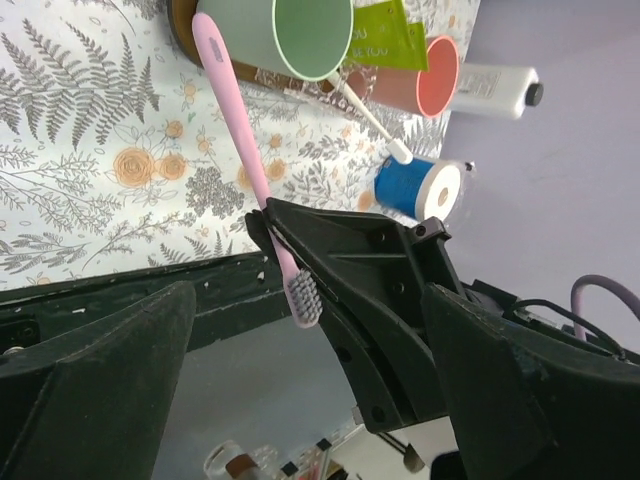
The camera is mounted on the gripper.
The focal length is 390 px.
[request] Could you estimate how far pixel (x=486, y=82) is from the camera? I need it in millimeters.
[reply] ~653 mm
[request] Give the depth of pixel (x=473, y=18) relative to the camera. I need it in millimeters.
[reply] ~740 mm
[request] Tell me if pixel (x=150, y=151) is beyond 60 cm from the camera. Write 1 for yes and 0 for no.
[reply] 0
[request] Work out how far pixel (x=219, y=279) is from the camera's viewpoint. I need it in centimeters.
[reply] ~52.2 cm
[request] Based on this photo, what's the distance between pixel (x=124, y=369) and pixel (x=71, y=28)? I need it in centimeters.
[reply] ~34.0 cm
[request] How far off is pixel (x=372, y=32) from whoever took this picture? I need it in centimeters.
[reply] ~35.5 cm
